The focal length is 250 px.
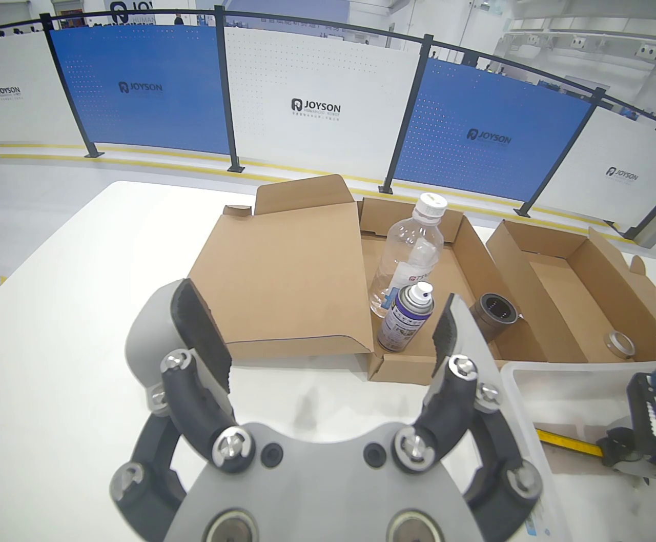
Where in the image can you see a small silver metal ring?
(620, 345)

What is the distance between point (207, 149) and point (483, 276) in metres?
2.58

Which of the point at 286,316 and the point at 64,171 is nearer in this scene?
the point at 286,316

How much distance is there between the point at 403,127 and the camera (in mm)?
1984

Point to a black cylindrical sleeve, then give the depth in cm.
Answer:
(494, 312), 32.4 cm

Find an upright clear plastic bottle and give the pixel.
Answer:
[410, 251]

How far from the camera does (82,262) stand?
14.76 inches

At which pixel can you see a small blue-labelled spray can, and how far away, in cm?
(407, 318), 27.5 cm

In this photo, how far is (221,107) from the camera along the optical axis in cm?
197.4

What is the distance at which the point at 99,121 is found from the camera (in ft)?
6.86

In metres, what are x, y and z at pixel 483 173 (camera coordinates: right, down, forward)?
(1.479, -0.997, 2.203)

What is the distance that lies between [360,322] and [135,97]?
2.83 meters

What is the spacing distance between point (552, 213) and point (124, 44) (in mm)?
4073

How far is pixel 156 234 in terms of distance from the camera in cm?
43.5

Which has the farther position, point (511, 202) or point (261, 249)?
point (511, 202)

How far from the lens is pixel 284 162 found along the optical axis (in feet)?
7.48

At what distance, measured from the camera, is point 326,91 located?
185.0 cm

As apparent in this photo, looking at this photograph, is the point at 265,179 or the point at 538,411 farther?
the point at 265,179

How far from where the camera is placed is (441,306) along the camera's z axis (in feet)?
1.27

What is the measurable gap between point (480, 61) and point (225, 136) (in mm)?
2144

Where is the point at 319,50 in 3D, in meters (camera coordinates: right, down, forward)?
(-0.025, -1.654, 1.670)
